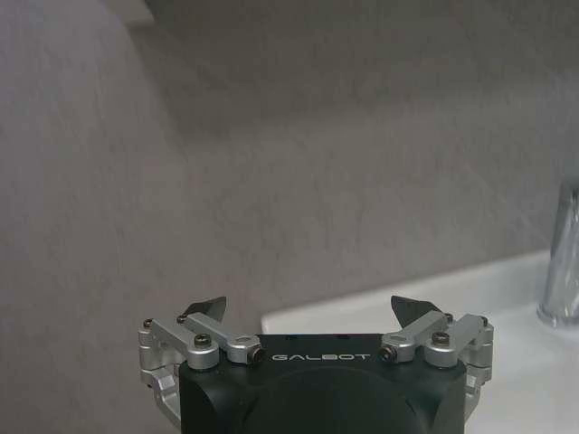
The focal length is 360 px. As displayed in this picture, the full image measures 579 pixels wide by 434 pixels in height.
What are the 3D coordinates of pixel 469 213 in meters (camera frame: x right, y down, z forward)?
(0.243, -0.011, 0.485)

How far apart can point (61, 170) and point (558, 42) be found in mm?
613

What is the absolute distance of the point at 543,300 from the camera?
479 millimetres

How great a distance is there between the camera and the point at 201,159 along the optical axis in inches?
16.07

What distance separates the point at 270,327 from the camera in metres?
0.449

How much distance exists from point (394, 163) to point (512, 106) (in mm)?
172

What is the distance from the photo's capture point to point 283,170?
16.82 inches

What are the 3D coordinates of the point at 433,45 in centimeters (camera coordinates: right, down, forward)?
(16.9, -20.8, 41.8)

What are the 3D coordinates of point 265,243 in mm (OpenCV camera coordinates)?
(-32, 28, 448)

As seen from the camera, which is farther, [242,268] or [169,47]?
[242,268]

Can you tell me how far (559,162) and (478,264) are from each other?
0.178 metres

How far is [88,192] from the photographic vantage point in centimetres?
39.7

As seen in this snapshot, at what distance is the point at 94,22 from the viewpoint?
357 mm

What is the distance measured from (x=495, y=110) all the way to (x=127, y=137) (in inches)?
17.66

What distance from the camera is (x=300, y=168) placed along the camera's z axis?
43.0 cm

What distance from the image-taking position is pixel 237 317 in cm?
46.8

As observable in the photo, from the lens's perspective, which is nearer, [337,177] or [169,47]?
[169,47]

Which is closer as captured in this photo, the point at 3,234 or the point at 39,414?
the point at 3,234

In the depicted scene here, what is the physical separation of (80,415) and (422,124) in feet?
1.913

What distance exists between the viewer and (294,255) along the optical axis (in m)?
0.458

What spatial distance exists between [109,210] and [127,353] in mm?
191
